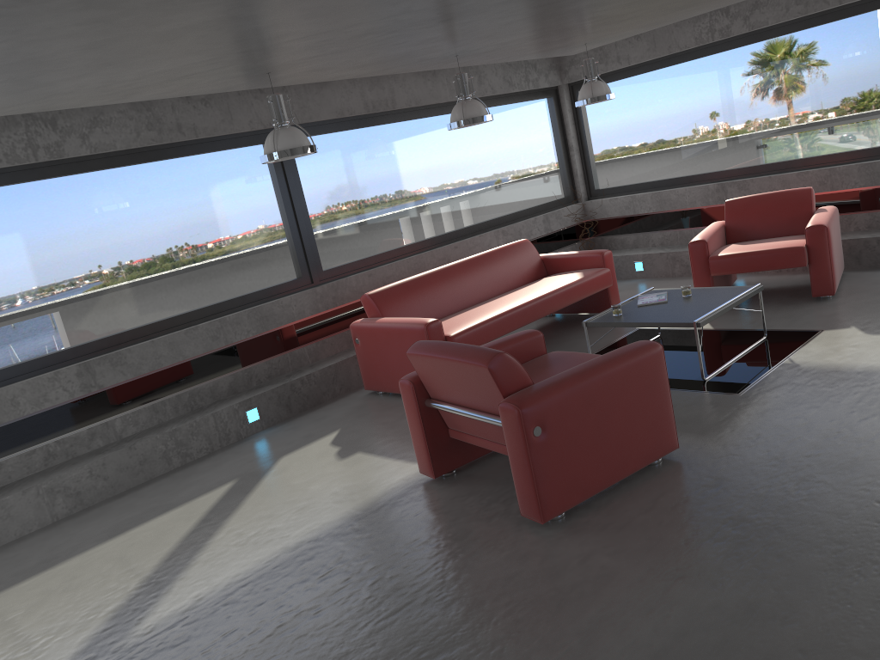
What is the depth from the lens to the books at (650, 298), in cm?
613.3
